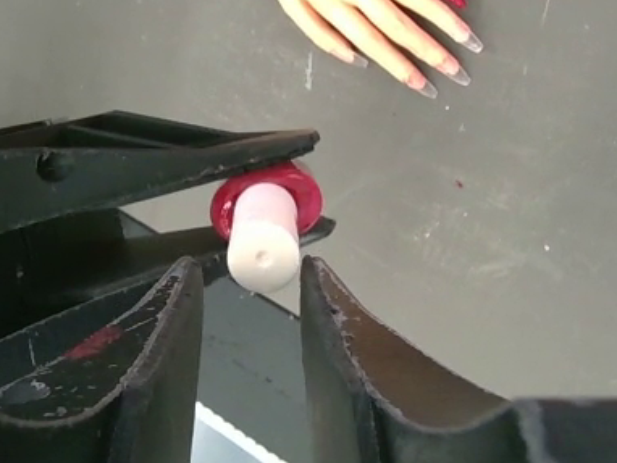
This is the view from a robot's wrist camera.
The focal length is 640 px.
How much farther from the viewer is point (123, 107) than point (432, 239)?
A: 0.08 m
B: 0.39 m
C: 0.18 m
A
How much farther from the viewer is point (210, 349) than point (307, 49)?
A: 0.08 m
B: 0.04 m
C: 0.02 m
A
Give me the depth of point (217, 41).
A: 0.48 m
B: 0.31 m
A
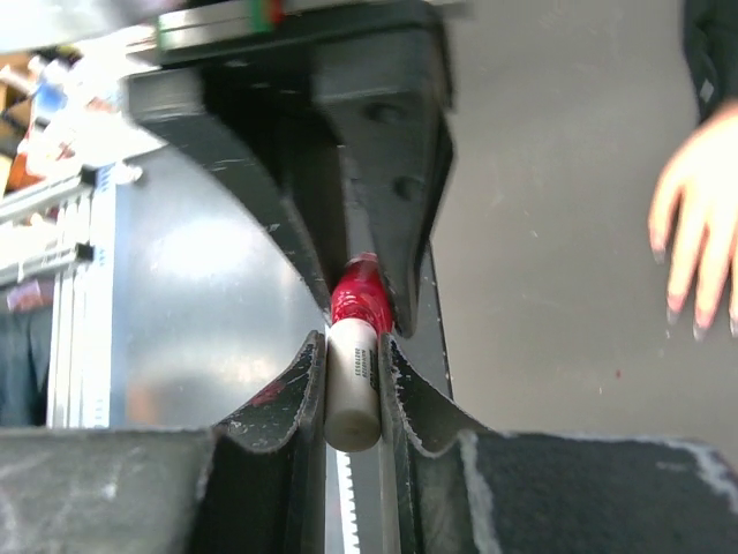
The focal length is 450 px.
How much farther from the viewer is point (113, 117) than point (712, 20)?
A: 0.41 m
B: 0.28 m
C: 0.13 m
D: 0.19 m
B
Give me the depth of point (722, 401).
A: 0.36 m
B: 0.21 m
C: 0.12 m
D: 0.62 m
A
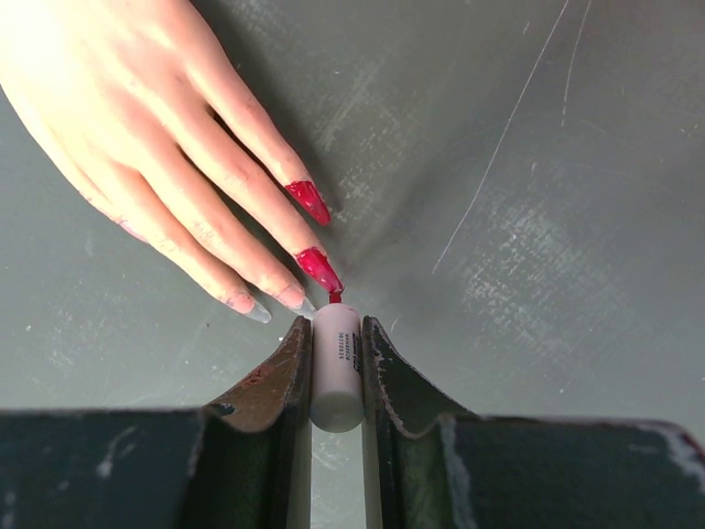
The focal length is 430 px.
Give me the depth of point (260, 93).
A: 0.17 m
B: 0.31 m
A
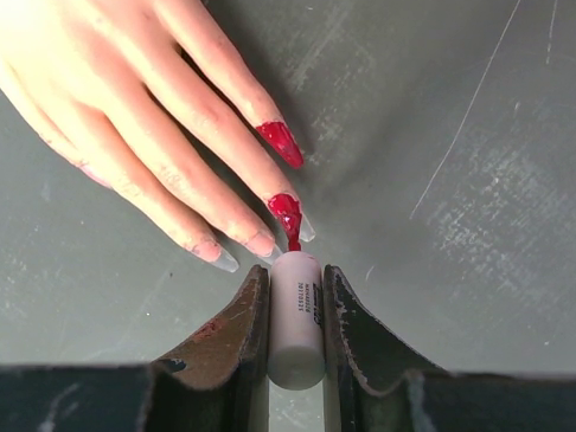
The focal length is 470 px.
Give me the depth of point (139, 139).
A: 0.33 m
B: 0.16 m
B
